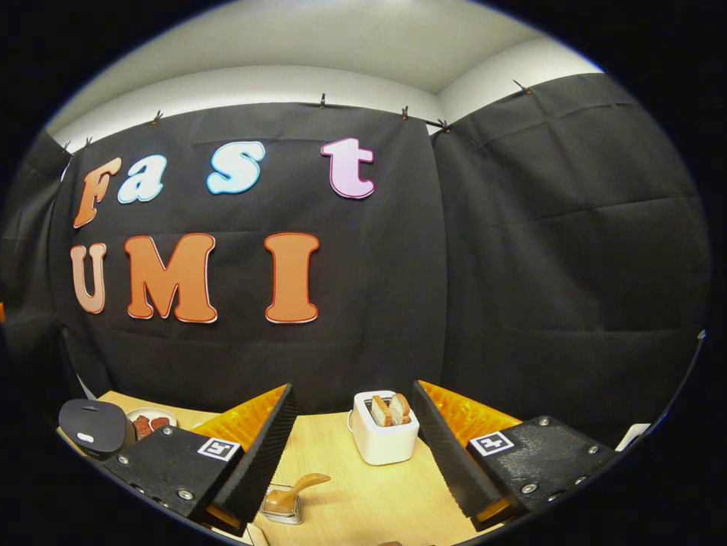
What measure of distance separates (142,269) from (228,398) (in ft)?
1.89

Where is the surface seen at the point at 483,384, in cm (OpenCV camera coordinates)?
(39.2, 40.0, 63.2)

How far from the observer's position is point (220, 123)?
2.031 ft

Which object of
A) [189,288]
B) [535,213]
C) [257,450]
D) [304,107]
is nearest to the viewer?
[257,450]

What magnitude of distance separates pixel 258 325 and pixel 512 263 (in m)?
0.79

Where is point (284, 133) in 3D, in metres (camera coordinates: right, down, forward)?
(-0.274, -0.574, 0.703)

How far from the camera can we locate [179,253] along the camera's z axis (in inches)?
23.29

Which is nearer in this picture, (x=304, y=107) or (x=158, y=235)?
(x=158, y=235)

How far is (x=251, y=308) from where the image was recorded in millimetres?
673

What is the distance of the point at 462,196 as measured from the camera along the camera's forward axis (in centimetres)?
79.6

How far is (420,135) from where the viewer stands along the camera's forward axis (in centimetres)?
88.7

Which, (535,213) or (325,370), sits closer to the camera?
(535,213)

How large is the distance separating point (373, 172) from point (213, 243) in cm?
60.3

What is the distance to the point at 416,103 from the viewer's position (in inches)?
53.06

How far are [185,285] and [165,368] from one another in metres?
0.36

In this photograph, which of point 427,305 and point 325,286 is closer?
point 325,286

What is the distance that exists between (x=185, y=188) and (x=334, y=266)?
1.958 ft

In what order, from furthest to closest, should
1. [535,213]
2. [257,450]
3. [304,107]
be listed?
[304,107]
[535,213]
[257,450]

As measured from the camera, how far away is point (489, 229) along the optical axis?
69.6 centimetres

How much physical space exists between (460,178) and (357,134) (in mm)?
435

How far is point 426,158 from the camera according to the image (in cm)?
86.6

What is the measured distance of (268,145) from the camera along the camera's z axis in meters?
0.69

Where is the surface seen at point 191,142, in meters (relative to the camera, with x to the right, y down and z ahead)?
(-0.609, -0.546, 0.587)
